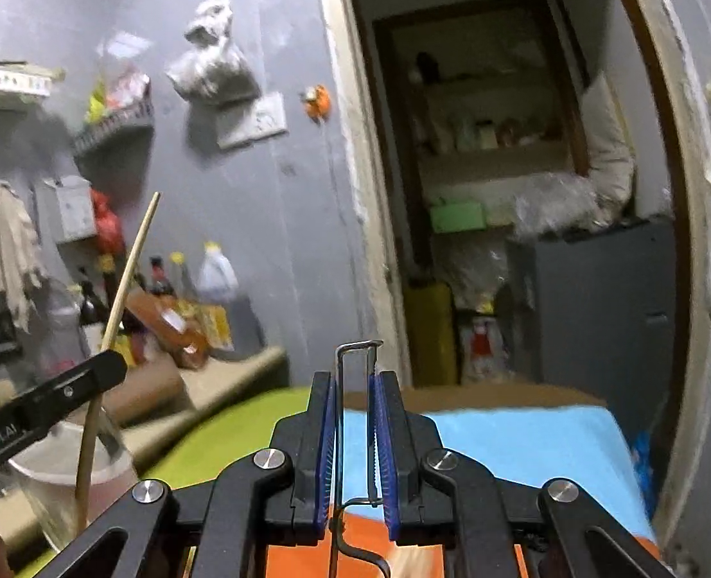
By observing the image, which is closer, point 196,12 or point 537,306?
point 196,12

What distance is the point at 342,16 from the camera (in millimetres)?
699

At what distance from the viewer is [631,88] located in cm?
98.6

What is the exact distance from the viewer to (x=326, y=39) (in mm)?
713

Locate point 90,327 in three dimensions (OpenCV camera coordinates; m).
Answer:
(-0.616, 0.093, 0.771)

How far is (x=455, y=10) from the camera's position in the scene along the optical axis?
5.499ft

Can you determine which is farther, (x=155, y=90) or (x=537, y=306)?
(x=537, y=306)

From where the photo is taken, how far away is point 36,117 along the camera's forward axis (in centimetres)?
71.4

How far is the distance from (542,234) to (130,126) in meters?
1.214

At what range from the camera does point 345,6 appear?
0.703m

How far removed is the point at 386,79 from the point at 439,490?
2.129 meters

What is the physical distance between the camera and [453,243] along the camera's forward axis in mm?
1947

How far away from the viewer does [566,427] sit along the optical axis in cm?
35.2

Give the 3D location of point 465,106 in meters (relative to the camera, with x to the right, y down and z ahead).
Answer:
(0.571, -0.940, 1.833)

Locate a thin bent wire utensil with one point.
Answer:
(355, 365)

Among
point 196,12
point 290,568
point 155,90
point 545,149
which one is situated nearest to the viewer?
point 290,568

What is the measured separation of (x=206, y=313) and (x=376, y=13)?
6.168ft

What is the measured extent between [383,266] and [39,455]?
66.7 cm
